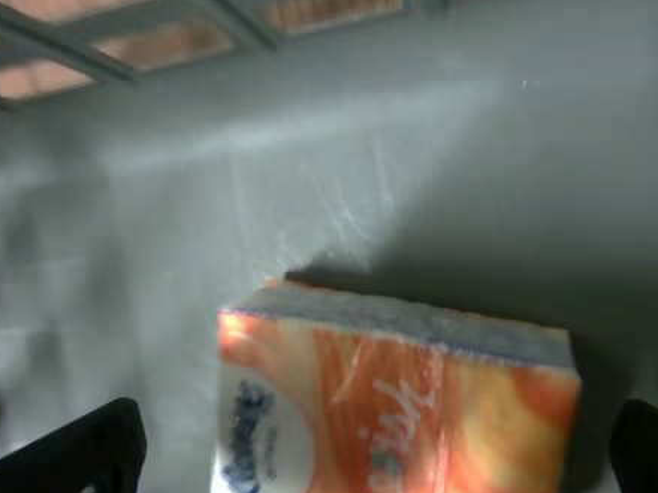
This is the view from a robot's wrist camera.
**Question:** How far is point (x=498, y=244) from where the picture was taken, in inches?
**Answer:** The depth is 4.3 inches.

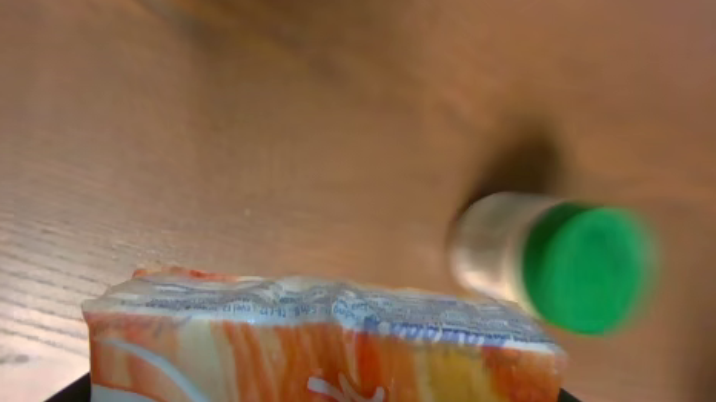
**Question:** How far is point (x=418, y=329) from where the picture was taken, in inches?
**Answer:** The depth is 2.6 inches.

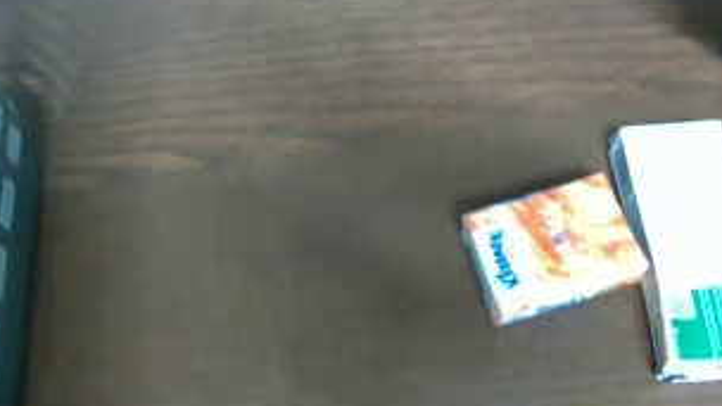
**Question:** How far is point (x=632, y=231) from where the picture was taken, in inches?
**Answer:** The depth is 14.7 inches.

